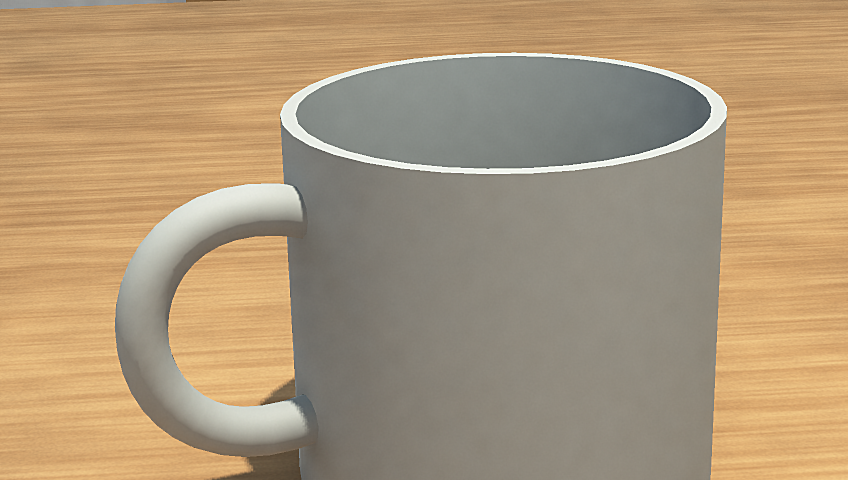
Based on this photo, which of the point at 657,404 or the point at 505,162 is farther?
the point at 505,162

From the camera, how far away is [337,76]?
34.1cm

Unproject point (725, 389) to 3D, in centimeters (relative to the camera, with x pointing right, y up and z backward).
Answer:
(7.0, -3.5, -37.3)

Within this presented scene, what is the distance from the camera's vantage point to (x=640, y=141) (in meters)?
0.35

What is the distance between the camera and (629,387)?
296 millimetres

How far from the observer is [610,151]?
0.35 metres

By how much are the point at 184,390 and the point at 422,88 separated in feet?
0.30

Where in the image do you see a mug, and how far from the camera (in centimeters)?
(470, 275), 28.3 centimeters

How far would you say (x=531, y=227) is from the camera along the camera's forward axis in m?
0.28

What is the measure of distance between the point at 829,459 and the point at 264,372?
134mm

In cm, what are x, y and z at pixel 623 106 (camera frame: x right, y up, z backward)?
(4.3, 2.9, -34.7)

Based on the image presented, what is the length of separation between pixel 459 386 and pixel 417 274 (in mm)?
22

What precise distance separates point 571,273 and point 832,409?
0.11m

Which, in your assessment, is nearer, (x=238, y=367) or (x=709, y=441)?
(x=709, y=441)

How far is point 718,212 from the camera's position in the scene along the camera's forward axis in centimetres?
30.8

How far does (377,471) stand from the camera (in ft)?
1.00

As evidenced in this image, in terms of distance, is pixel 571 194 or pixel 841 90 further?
pixel 841 90

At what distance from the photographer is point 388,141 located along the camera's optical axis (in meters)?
0.35
